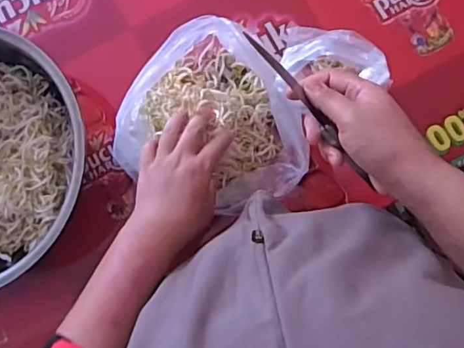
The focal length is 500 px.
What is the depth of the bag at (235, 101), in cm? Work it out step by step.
Edge pixels: (111, 150), (309, 149)
True size ≈ 23.1 cm
Apparent size = √((309 − 111)² + (150 − 149)²) = 198 px
Distance from the camera = focal length × true size / apparent size = 500 × 23.1 / 198 = 58.3 cm
